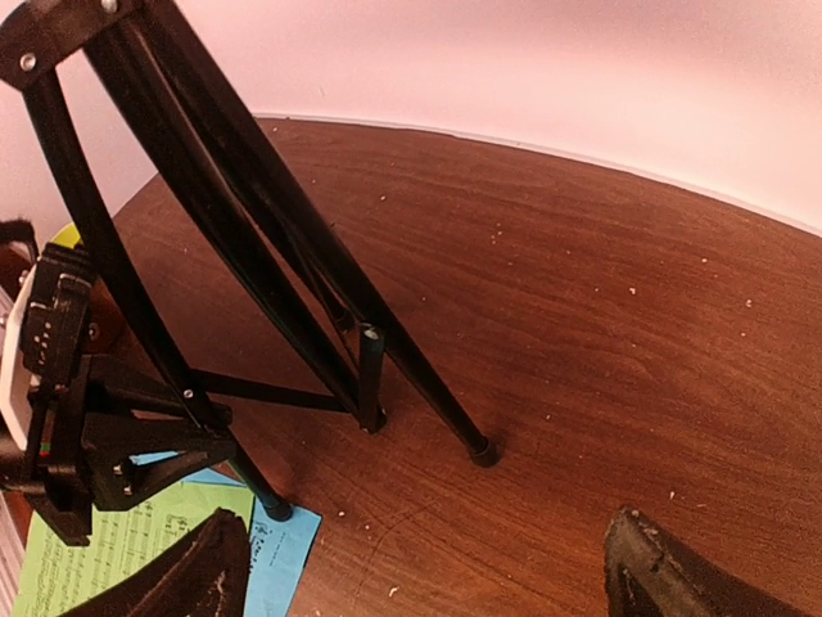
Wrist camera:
(1) Report fingertip-to-tripod leg seen at x=201, y=84 range. Measure in inches. Just the number.
Solution: 5.4
